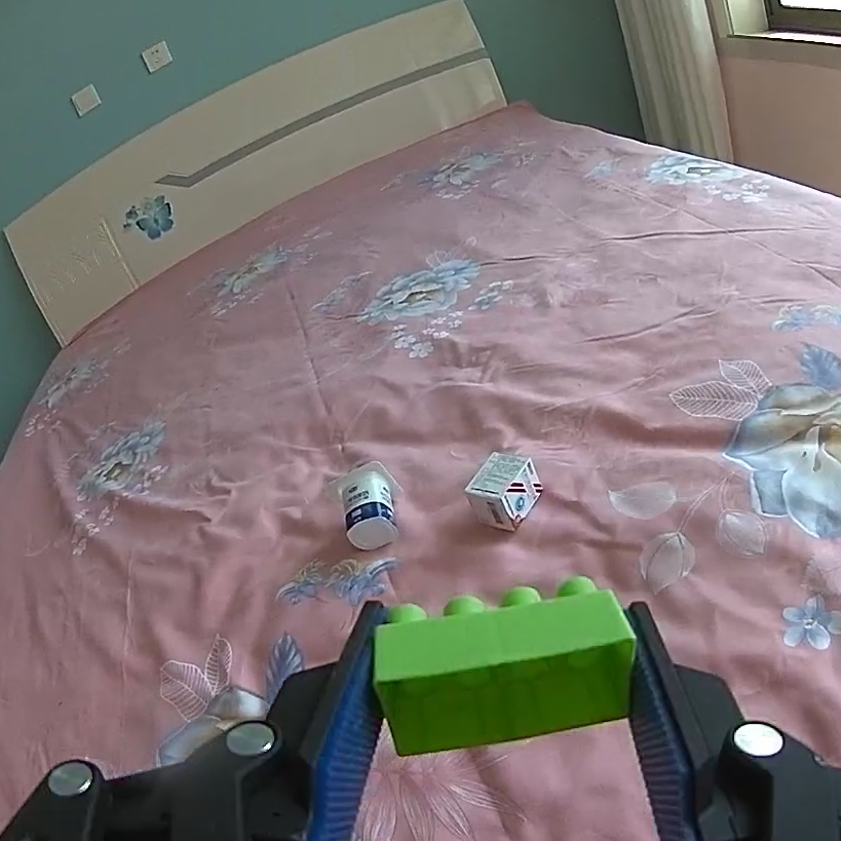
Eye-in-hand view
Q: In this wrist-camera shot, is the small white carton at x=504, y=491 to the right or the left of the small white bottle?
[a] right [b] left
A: [a] right
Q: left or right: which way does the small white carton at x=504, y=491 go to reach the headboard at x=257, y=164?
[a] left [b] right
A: [a] left
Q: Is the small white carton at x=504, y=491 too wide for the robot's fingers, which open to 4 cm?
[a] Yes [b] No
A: [a] Yes
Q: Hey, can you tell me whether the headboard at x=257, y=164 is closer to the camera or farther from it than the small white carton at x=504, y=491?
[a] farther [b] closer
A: [a] farther
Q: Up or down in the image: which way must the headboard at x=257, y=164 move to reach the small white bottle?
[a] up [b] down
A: [b] down
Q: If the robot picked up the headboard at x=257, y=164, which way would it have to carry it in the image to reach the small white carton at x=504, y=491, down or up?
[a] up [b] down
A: [b] down
